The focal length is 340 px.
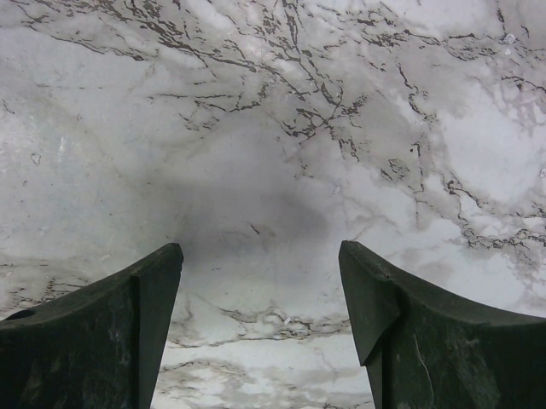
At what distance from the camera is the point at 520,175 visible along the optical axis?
0.185 m

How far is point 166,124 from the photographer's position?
0.131 meters

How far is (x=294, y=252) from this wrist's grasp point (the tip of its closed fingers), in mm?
27

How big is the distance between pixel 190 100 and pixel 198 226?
0.179 feet

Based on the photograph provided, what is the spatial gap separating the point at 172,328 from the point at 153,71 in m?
0.123

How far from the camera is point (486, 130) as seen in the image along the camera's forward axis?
167mm

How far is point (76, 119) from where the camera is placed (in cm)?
12.2

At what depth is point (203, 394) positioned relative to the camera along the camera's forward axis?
197 mm

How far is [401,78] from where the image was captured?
14.5cm

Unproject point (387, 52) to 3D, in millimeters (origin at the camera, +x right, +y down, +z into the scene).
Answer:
(47, -64, 139)

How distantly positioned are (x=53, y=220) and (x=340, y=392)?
0.204m

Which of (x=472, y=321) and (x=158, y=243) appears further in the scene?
(x=158, y=243)

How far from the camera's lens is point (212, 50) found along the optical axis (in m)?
0.124

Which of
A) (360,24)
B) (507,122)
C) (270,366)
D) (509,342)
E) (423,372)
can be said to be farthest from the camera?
(270,366)

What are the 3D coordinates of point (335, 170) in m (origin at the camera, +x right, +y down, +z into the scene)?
(0.028, -0.016, 0.156)

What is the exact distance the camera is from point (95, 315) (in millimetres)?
76

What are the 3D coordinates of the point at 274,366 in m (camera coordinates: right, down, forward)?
(0.000, 0.097, 0.201)

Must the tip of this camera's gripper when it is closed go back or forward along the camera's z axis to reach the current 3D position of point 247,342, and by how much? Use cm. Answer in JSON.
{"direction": "forward", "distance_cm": 3.9}

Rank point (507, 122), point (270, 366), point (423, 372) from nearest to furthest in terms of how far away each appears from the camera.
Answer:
point (423, 372), point (507, 122), point (270, 366)

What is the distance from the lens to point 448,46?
145 mm

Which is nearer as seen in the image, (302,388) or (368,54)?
(368,54)

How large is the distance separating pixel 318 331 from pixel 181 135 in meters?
0.136

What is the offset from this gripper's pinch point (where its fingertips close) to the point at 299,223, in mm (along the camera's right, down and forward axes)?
(19, -10, 15)

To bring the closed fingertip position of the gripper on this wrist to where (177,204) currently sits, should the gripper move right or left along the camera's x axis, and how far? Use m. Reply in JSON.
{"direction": "left", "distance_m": 0.035}

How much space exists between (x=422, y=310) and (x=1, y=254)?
0.157 meters

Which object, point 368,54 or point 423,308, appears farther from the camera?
point 368,54
